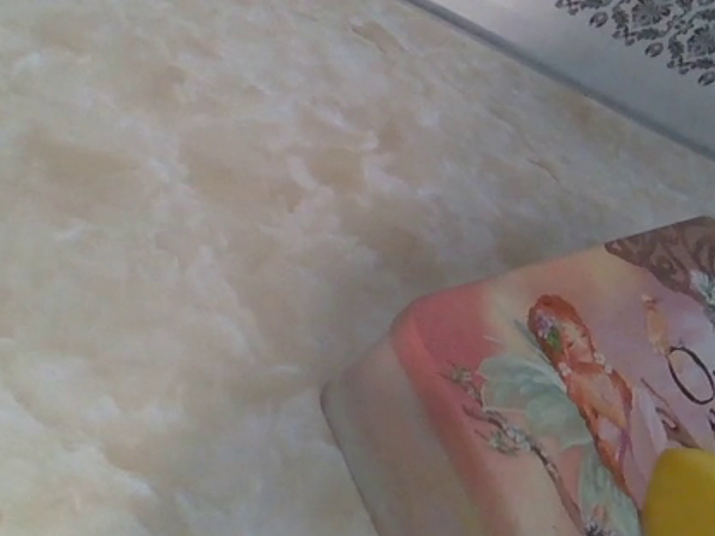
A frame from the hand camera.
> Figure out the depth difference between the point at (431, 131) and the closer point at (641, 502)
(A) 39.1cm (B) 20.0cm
(B)
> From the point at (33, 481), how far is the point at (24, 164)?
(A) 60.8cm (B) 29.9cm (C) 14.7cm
(C)
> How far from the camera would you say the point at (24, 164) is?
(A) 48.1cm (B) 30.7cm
(B)
